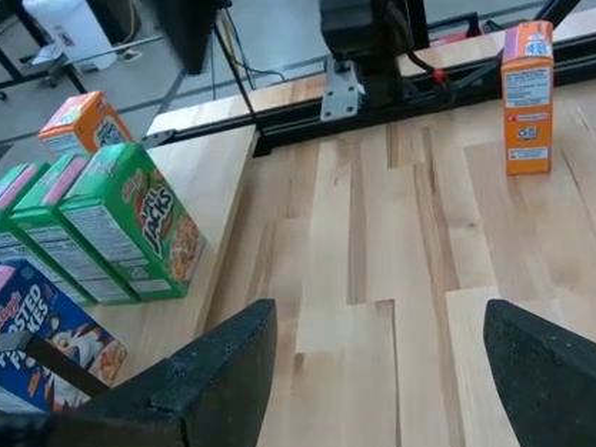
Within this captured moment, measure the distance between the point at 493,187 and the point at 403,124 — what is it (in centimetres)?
16.9

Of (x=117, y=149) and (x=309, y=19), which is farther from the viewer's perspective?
(x=309, y=19)

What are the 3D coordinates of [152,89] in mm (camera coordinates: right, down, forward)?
(-985, -915, 3287)

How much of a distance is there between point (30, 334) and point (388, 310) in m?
0.260

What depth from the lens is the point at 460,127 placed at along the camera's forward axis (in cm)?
54.0

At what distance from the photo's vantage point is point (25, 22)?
3904mm

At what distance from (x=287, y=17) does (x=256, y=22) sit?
261 millimetres

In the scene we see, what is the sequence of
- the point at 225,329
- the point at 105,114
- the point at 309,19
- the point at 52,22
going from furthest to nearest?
the point at 52,22
the point at 309,19
the point at 105,114
the point at 225,329

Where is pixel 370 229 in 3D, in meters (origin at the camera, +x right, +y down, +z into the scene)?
(0.075, 0.006, 0.470)

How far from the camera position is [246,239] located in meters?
0.524

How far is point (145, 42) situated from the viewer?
376.6 cm

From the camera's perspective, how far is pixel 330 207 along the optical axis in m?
0.515

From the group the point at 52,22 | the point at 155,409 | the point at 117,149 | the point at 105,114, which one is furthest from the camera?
the point at 52,22

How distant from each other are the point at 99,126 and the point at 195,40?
249 millimetres

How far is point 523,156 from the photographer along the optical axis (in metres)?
0.437

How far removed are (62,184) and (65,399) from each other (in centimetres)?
16.0

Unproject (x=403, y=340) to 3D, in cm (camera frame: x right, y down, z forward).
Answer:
(8.6, 9.5, 36.7)

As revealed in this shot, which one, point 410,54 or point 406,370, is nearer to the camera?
point 406,370

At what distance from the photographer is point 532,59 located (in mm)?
374

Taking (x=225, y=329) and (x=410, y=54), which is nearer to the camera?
(x=225, y=329)

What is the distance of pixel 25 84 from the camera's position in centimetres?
411.2

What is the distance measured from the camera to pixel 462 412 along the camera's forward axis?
0.312m

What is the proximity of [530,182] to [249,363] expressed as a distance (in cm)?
43.7
